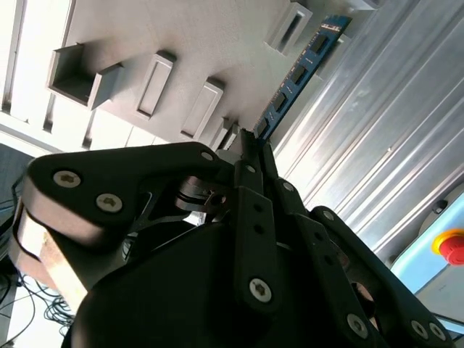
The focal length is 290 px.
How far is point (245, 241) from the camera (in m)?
0.078
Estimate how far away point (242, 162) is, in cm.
12.5
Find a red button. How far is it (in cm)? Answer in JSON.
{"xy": [452, 248], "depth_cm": 28.2}
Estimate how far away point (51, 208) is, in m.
0.069
